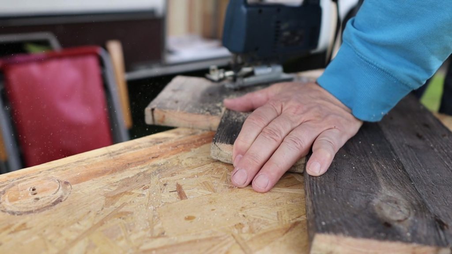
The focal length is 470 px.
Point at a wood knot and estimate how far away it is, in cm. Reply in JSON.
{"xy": [392, 208], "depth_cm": 44.9}
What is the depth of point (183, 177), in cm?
51.0
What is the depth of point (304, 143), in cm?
52.2
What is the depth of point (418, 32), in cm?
52.5
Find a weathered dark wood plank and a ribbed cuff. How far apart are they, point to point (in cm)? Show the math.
Weathered dark wood plank: pixel (231, 135), depth ≈ 55.2 cm
Ribbed cuff: pixel (361, 85), depth ≈ 57.3 cm
Difference across the image ≈ 17.1 cm
Depth difference = 57.3 - 55.2 = 2.1 cm
Distance = √(difference across the image² + depth difference²) = √(17.1² + 2.1²) = 17.2 cm
